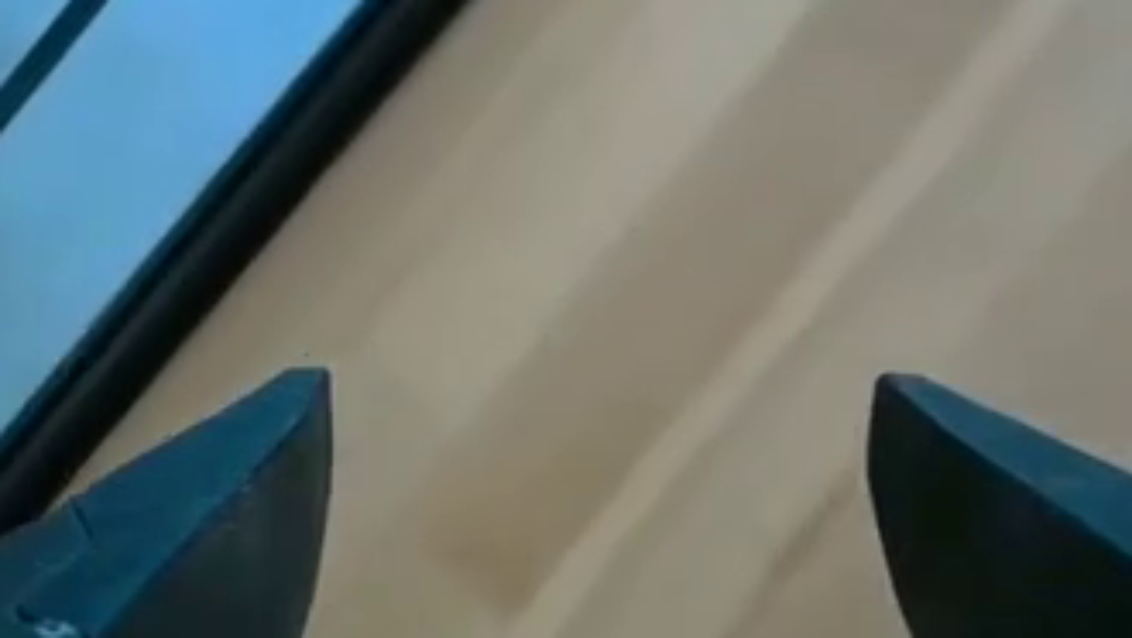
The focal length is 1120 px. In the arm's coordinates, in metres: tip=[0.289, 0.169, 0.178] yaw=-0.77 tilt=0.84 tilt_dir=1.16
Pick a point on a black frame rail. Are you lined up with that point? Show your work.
Black frame rail: pixel (372, 63)
Where the gripper would land, going straight down: (815, 620)
Offset right in the image ≈ -0.118 m
Offset up in the image ≈ 0.176 m
Image right, in the arm's axes = (cos(yaw), sin(yaw)) = (cos(-0.77), sin(-0.77)) = (0.718, -0.696)
Image up, in the arm's axes = (-sin(yaw), cos(yaw)) = (0.696, 0.718)
Move = offset right × image right + offset up × image up = -0.118 × (0.718, -0.696) + 0.176 × (0.696, 0.718) = (0.038, 0.208) m
Goal = tip + move = (0.289, 0.169) + (0.038, 0.208) = (0.327, 0.377) m
Length of the move = √(0.038² + 0.208²) = 0.211 m
Lined up (within 0.02 m)? 0.211 ≥ 0.02, so no
